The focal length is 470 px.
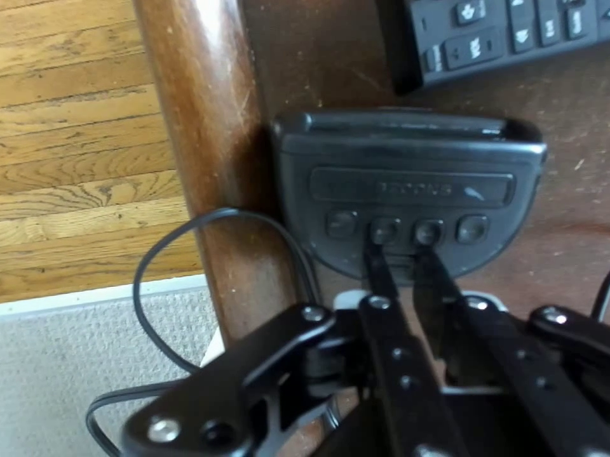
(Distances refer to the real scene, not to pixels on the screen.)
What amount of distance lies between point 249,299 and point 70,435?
111.3 centimetres

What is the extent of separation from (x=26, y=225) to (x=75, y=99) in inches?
11.06

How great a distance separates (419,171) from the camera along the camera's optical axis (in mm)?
158

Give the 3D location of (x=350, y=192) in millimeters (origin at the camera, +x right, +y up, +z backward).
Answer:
(16, 13, -164)

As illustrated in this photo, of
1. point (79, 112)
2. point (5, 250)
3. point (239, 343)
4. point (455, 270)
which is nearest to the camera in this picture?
point (239, 343)

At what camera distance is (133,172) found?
89.8 cm

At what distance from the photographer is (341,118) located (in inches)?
6.35

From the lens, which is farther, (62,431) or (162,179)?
(62,431)

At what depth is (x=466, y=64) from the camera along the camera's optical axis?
0.17 meters

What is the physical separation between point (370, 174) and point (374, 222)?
0.060 ft

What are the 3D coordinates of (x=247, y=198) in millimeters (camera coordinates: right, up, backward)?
(-23, 12, -188)

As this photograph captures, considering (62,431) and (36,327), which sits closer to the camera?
(36,327)

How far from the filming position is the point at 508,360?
0.10 meters

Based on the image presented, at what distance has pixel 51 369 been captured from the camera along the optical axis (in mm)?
1027

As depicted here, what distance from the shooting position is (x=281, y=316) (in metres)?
0.12

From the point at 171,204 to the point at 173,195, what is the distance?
19 mm

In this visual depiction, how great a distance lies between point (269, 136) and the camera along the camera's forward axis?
7.76 inches

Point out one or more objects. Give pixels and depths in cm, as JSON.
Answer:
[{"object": "black clock", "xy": [413, 186], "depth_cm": 16.1}]
